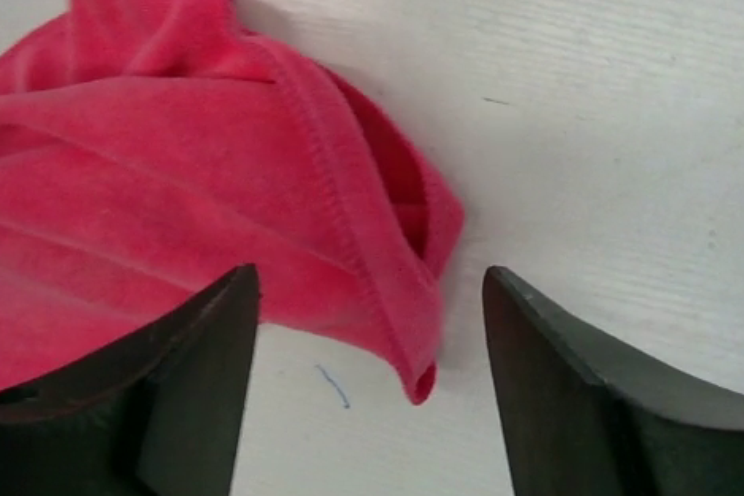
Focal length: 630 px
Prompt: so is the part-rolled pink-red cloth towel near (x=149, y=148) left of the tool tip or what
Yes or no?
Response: Yes.

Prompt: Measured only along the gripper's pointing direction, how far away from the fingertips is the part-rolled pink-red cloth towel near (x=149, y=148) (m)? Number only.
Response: 0.076

